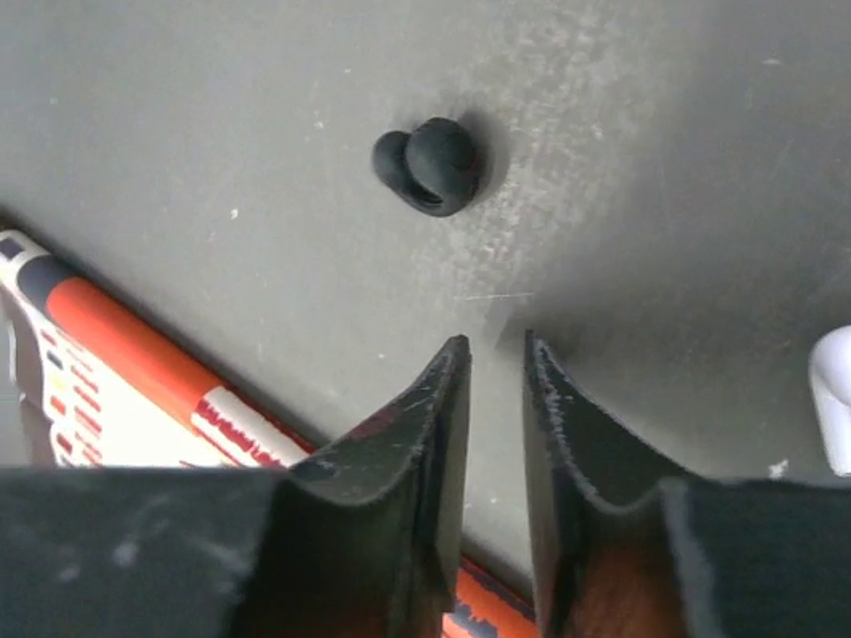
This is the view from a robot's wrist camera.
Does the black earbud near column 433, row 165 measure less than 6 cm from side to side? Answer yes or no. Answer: yes
